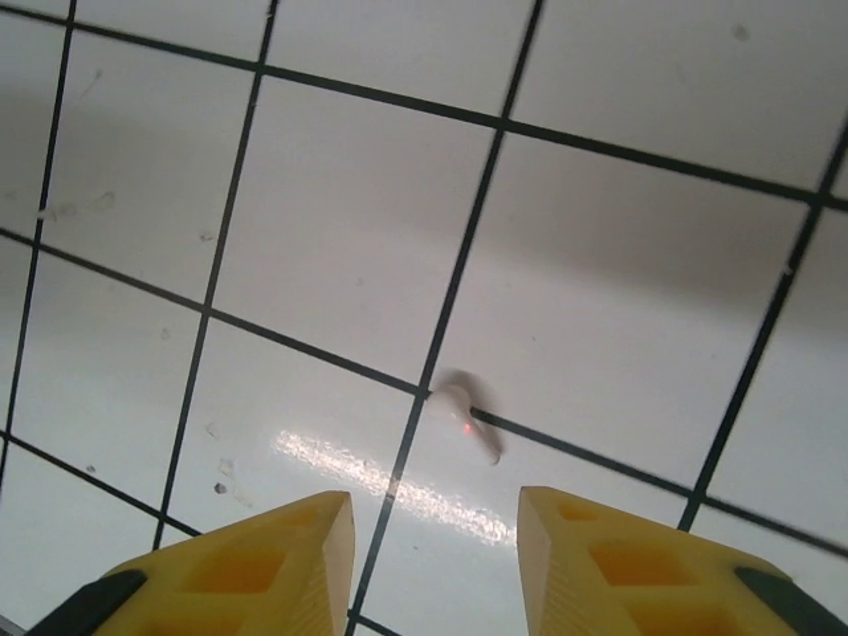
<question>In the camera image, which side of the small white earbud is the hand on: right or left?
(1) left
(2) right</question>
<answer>(1) left</answer>
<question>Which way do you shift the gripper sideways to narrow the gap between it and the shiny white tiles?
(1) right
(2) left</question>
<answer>(2) left</answer>
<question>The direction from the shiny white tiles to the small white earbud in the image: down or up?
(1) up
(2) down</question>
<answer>(2) down</answer>
